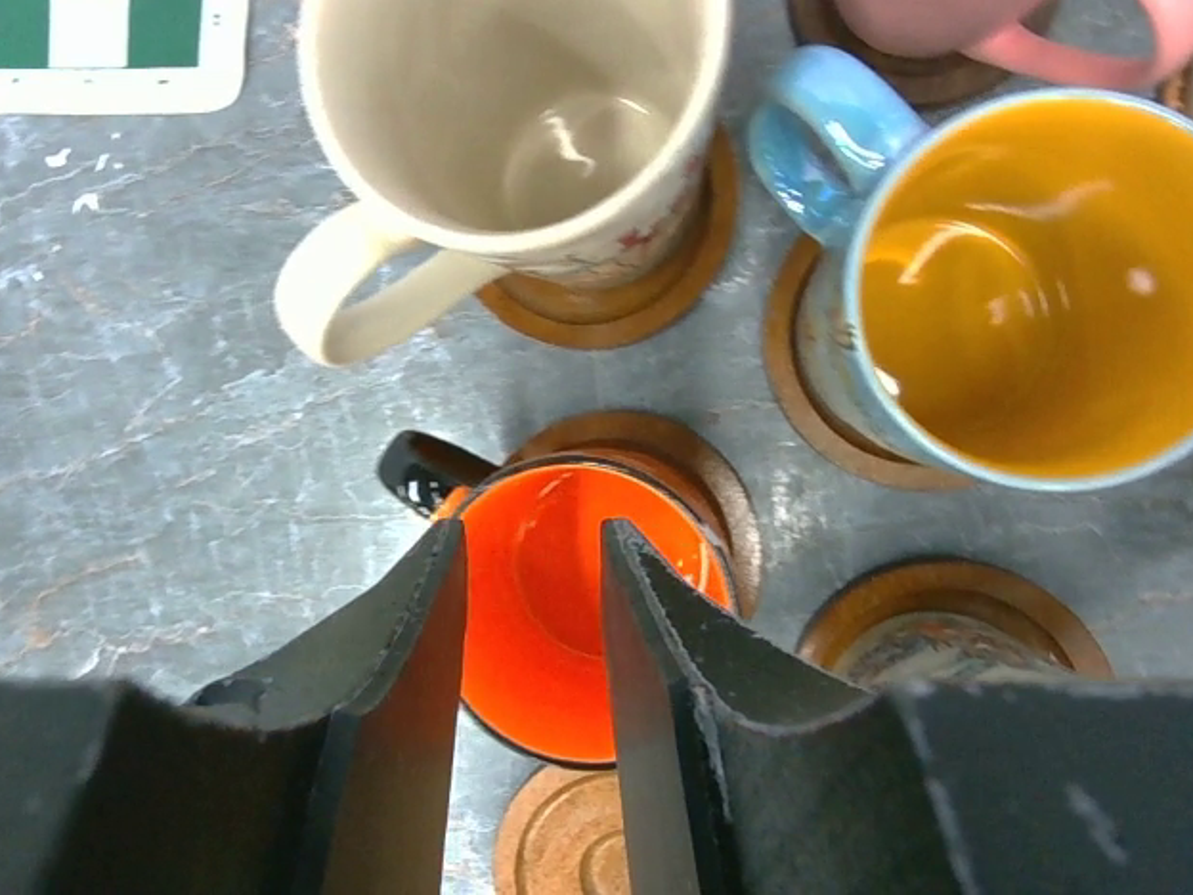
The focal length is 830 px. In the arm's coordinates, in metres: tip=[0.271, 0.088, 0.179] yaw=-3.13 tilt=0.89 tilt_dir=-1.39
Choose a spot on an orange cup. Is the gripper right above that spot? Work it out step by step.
Orange cup: pixel (597, 492)
Where the gripper would land: (631, 476)
Error right in the picture ≈ -0.010 m
Error up in the picture ≈ -0.004 m
Picture right, in the arm's axes = (cos(yaw), sin(yaw)) = (cos(-3.13), sin(-3.13)) = (-1.000, -0.012)
Picture up, in the arm's axes = (-sin(yaw), cos(yaw)) = (0.012, -1.000)
Move = error right × picture right + error up × picture up = -0.010 × (-1.000, -0.012) + (-0.004) × (0.012, -1.000) = (0.010, 0.004) m
Goal = tip + move = (0.271, 0.088) + (0.010, 0.004) = (0.281, 0.092) m
Distance to move = √(0.010² + 0.004²) = 0.011 m
Lined up (within 0.02 m)? 0.011 < 0.02, so yes
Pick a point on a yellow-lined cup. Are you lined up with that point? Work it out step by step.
Yellow-lined cup: pixel (1048, 291)
Where the gripper would land: (631, 476)
Error right in the picture ≈ 0.136 m
Error up in the picture ≈ 0.062 m
Picture right, in the arm's axes = (cos(yaw), sin(yaw)) = (cos(-3.13), sin(-3.13)) = (-1.000, -0.012)
Picture up, in the arm's axes = (-sin(yaw), cos(yaw)) = (0.012, -1.000)
Move = error right × picture right + error up × picture up = 0.136 × (-1.000, -0.012) + 0.062 × (0.012, -1.000) = (-0.135, -0.064) m
Goal = tip + move = (0.271, 0.088) + (-0.135, -0.064) = (0.136, 0.024) m
Distance to move = √((-0.135)² + (-0.064)²) = 0.149 m
Lined up (within 0.02 m)? 0.149 ≥ 0.02, so no
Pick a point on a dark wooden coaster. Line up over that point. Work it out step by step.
Dark wooden coaster: pixel (582, 320)
Where the gripper would land: (631, 476)
Error right in the picture ≈ -0.017 m
Error up in the picture ≈ 0.059 m
Picture right, in the arm's axes = (cos(yaw), sin(yaw)) = (cos(-3.13), sin(-3.13)) = (-1.000, -0.012)
Picture up, in the arm's axes = (-sin(yaw), cos(yaw)) = (0.012, -1.000)
Move = error right × picture right + error up × picture up = -0.017 × (-1.000, -0.012) + 0.059 × (0.012, -1.000) = (0.018, -0.059) m
Goal = tip + move = (0.271, 0.088) + (0.018, -0.059) = (0.289, 0.029) m
Distance to move = √(0.018² + (-0.059)²) = 0.062 m
Lined up already (within 0.02 m)? 0.062 ≥ 0.02, so no
